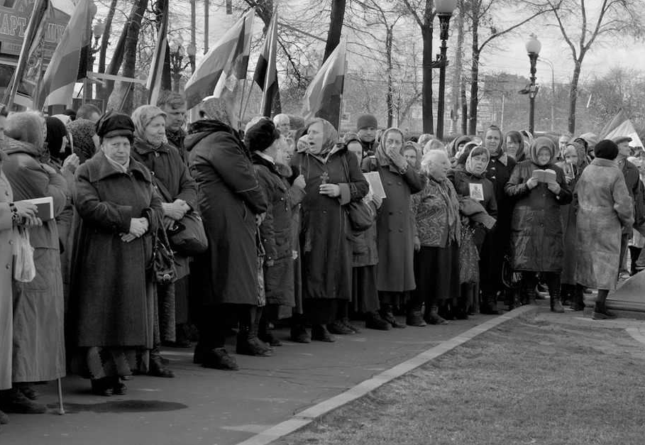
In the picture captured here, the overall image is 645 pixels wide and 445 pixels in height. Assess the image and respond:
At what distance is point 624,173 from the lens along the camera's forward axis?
14.0m

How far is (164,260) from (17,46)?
42.9 ft

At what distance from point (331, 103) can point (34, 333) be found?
6.89 meters

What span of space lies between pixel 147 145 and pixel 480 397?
2920 mm

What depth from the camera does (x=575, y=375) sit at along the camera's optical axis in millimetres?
7696

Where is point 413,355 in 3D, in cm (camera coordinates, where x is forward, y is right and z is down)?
(850, 77, 113)

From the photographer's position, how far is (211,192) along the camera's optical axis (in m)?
7.58

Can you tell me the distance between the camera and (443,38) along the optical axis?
18159mm

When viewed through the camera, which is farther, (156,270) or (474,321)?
(474,321)

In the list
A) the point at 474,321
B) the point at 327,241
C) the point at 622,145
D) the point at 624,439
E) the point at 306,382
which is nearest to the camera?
the point at 624,439

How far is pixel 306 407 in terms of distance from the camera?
6365 mm

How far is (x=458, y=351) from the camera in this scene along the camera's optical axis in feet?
28.5

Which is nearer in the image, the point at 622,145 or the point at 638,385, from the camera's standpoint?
the point at 638,385

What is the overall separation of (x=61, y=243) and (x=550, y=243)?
23.3ft

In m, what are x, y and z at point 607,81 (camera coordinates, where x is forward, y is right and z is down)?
(59.23, 16.73, -8.30)

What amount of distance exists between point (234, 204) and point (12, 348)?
91.1 inches

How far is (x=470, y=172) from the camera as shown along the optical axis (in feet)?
37.1

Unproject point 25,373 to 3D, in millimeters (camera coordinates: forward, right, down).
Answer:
(5771, -1710, 869)

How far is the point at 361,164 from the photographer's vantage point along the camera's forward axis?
10251mm

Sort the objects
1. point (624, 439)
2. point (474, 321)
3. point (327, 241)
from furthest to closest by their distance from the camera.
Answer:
point (474, 321), point (327, 241), point (624, 439)

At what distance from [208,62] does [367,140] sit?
5.99 feet

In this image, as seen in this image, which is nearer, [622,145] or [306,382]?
[306,382]

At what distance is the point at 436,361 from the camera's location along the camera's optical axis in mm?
8108
